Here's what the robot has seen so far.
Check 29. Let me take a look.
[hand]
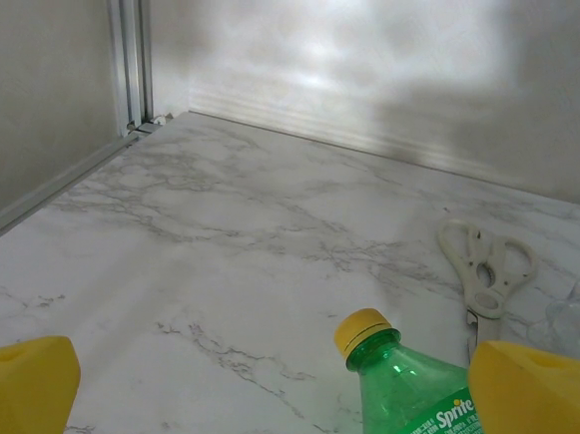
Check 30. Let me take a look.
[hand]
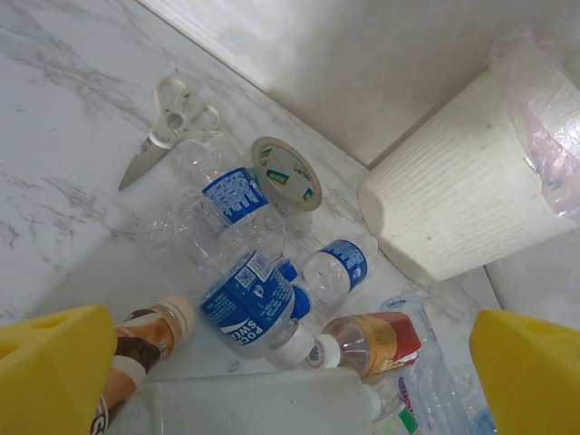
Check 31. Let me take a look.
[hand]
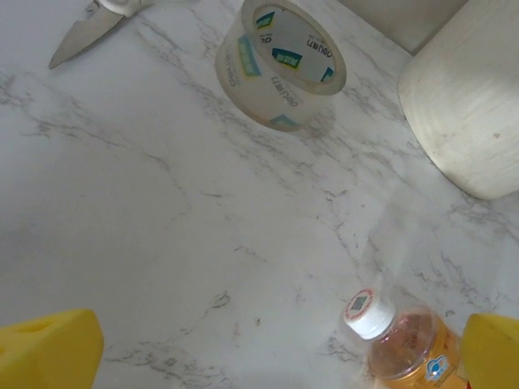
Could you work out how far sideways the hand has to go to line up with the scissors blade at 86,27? Taken left-right from the claw, the scissors blade at 86,27 is located 13.2 centimetres to the left.
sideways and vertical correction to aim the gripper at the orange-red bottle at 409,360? The lateral and vertical move bringing the gripper in line with the orange-red bottle at 409,360 is 7.8 centimetres to the right and 11.0 centimetres down.
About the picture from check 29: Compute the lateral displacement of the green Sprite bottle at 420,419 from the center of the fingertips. I need to move sideways to line up with the green Sprite bottle at 420,419, and the move is 5.7 centimetres to the right.
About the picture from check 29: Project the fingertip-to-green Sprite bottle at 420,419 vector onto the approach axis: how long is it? The axial distance from the jaws to the green Sprite bottle at 420,419 is 2.8 centimetres.
